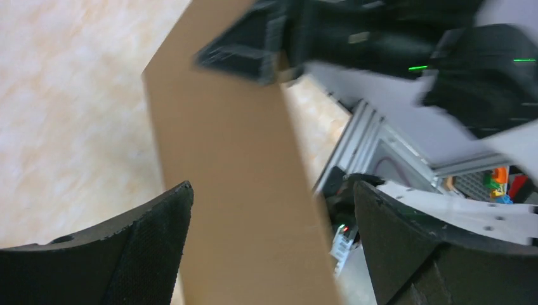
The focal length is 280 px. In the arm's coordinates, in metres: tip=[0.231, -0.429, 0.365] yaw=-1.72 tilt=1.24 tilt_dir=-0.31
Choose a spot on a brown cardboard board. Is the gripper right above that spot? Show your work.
Brown cardboard board: at (254, 262)
Spot straight below the gripper: (185, 228)
Offset right in the picture ≈ 0.048 m
Offset up in the picture ≈ -0.045 m
Picture right, in the arm's axes = (cos(yaw), sin(yaw)) = (cos(-1.72), sin(-1.72)) = (-0.149, -0.989)
Picture up, in the arm's axes = (-sin(yaw), cos(yaw)) = (0.989, -0.149)
Move = offset right · picture right + offset up · picture up = 0.048 · (-0.149, -0.989) + (-0.045) · (0.989, -0.149) = (-0.052, -0.041) m
New position = tip + move = (0.231, -0.429) + (-0.052, -0.041) = (0.179, -0.470) m
Length of the move = √((-0.052)² + (-0.041)²) = 0.066 m
Lined up (within 0.02 m)? 0.066 ≥ 0.02, so no
